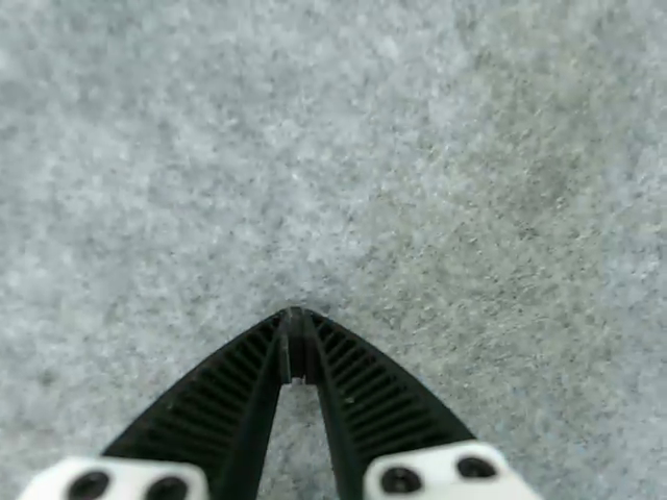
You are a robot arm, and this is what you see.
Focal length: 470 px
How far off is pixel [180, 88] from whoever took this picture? The depth is 4.1 in.
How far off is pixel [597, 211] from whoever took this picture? The depth is 5.1 in.
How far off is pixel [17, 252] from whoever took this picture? The depth is 4.2 in.
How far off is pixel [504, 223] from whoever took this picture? The depth is 5.0 in.
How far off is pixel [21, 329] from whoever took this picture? The depth is 4.3 in.
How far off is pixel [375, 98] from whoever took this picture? The depth is 4.4 in.
